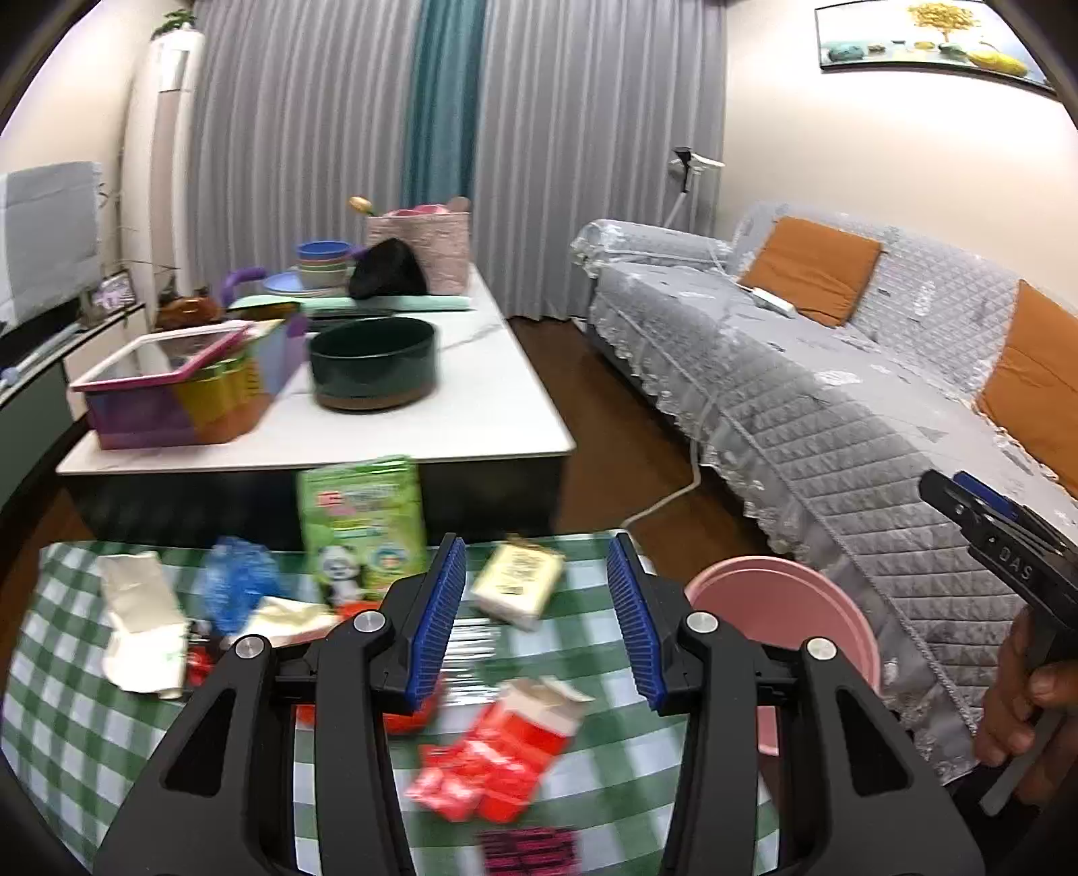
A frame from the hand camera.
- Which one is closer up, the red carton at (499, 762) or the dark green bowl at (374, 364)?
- the red carton
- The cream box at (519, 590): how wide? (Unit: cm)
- approx. 5.9 centimeters
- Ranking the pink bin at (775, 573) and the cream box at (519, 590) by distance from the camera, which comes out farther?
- the pink bin
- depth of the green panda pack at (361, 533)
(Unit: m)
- approx. 0.298 meters
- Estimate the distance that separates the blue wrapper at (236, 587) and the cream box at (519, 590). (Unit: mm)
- approx. 234 millimeters
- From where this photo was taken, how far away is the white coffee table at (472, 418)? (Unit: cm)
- approx. 37.8 centimeters
